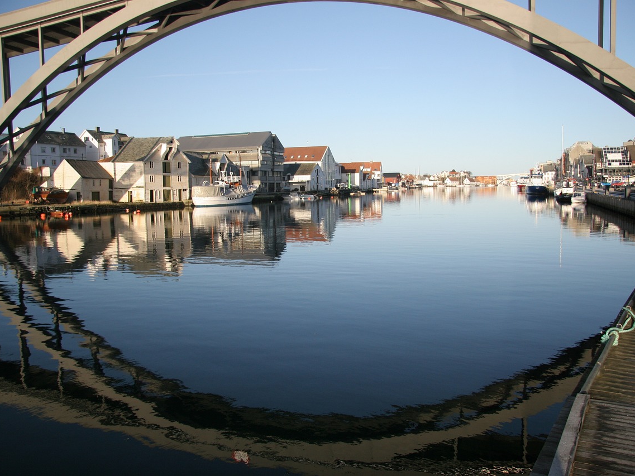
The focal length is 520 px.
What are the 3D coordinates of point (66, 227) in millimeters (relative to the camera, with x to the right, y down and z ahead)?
(-18115, -762, 38171)

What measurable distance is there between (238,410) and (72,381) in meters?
2.91

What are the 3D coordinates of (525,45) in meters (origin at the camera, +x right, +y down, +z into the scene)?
(5.79, -5.37, 14.48)

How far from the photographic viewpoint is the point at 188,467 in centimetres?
578

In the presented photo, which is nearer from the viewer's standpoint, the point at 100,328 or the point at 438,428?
the point at 438,428

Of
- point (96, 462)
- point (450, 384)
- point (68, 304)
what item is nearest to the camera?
point (96, 462)

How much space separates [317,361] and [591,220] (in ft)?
132

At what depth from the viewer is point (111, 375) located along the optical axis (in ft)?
27.6

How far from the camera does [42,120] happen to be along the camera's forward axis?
24.0 meters

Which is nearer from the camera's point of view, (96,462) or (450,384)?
(96,462)

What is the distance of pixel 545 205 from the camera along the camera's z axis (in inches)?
2731

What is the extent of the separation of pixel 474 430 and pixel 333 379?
7.97ft

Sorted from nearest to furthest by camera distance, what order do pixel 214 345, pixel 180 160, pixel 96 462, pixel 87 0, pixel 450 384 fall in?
pixel 96 462 → pixel 450 384 → pixel 214 345 → pixel 87 0 → pixel 180 160

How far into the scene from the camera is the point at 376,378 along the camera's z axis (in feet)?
26.9

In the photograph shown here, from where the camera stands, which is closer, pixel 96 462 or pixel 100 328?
pixel 96 462

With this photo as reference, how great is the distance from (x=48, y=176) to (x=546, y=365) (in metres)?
69.3

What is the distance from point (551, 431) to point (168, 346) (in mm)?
7003

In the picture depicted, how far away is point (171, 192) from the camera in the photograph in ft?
241

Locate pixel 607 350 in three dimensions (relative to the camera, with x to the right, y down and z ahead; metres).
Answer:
(4.14, 1.60, 7.38)

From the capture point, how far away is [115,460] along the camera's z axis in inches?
234

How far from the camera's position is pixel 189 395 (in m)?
7.63

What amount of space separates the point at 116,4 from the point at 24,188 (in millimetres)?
45720

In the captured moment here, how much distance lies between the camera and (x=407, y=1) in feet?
53.4
